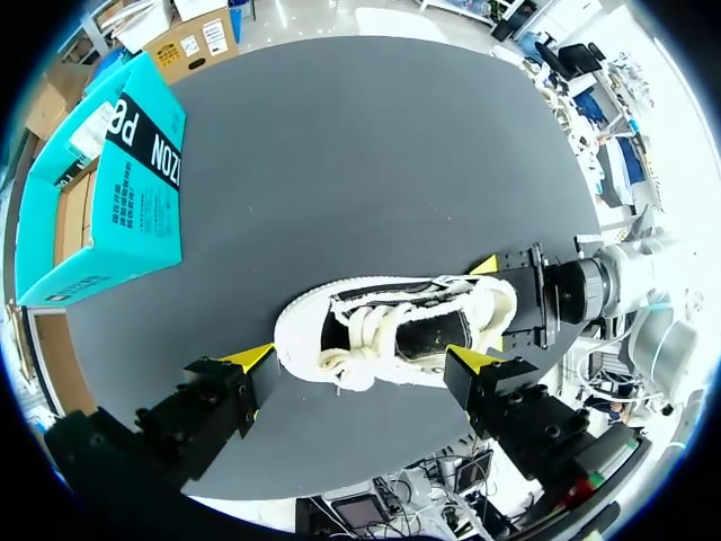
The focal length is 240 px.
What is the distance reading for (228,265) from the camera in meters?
0.229

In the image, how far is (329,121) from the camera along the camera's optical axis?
262 mm

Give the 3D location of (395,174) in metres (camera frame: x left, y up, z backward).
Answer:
(-0.040, 0.110, -0.270)

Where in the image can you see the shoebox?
[107, 191]

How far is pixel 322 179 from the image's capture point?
0.835ft

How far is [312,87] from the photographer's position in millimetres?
262

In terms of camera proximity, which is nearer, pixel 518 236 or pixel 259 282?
pixel 259 282

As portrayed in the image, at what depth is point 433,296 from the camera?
195mm

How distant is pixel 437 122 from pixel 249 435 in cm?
49.5

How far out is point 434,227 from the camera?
0.273 m

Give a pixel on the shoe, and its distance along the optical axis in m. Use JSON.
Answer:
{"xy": [394, 333], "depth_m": 0.166}

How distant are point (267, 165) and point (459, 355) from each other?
266 mm

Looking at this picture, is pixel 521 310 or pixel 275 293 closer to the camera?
pixel 275 293

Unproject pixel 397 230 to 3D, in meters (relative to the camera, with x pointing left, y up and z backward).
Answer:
(-0.038, 0.039, -0.265)

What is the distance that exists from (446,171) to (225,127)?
300mm

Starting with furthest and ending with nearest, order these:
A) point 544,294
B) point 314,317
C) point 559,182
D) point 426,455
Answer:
point 559,182, point 426,455, point 544,294, point 314,317

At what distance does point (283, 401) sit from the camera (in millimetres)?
228

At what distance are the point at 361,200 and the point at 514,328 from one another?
27.7 centimetres

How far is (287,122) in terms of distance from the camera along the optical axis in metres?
0.252
